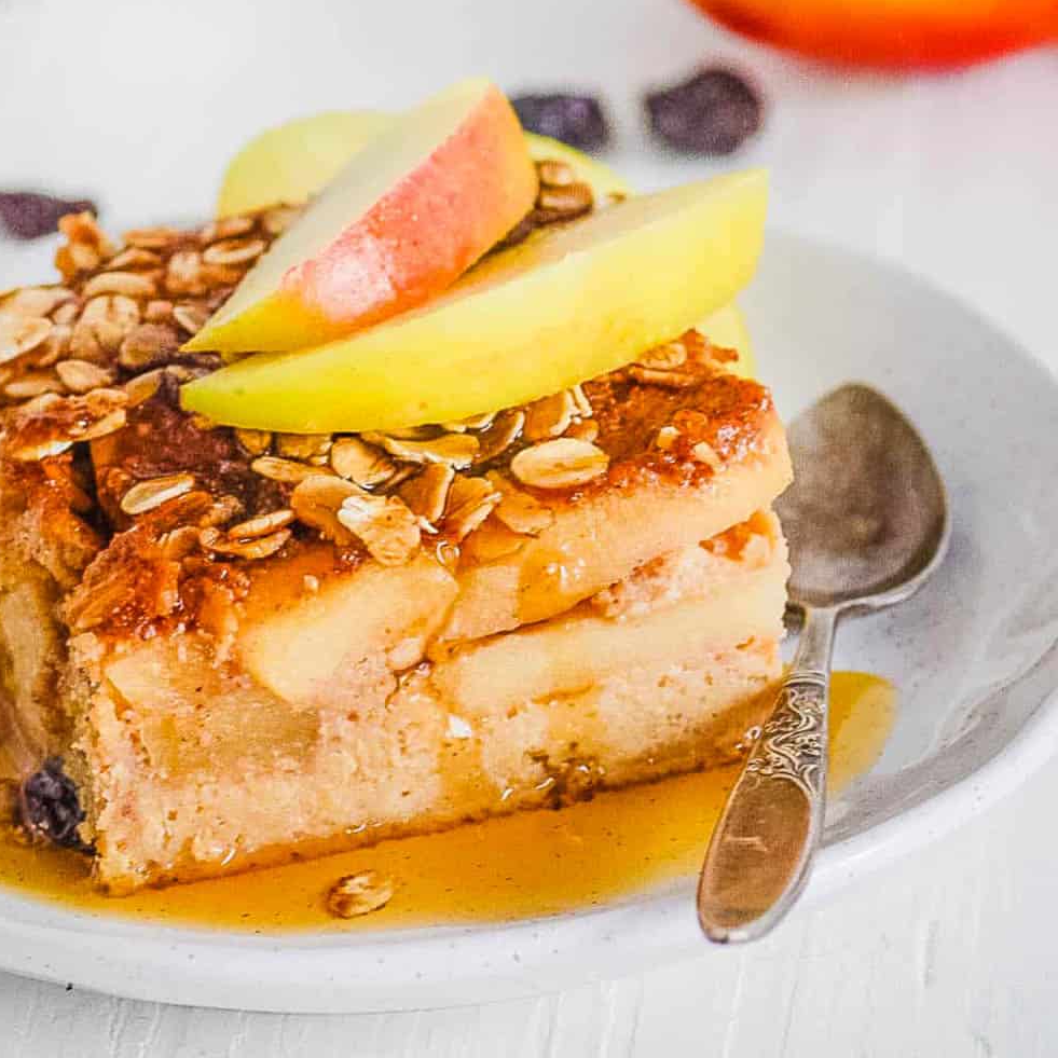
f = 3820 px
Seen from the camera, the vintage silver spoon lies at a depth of 409 millimetres.
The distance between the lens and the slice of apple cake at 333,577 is 370 millimetres.
